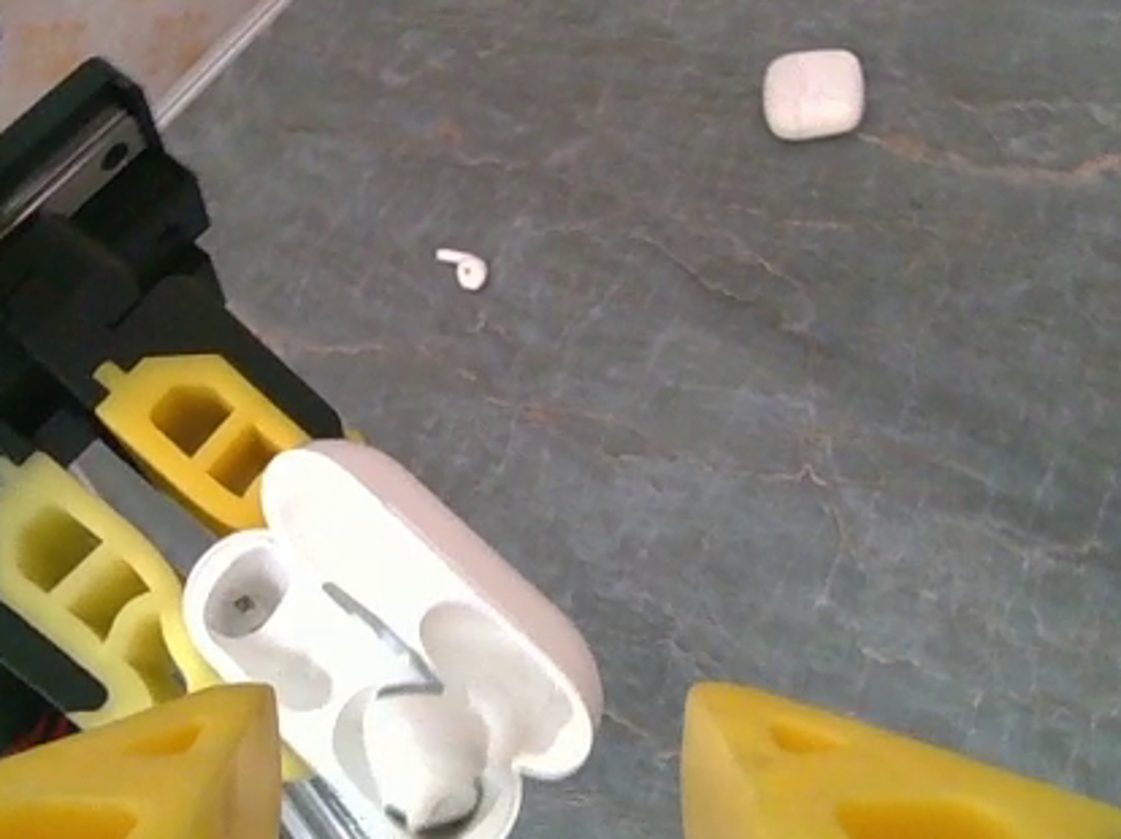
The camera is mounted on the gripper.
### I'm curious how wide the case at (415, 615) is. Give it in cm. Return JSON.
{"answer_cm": 5.4}

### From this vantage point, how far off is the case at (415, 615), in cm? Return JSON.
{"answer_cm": 15.1}

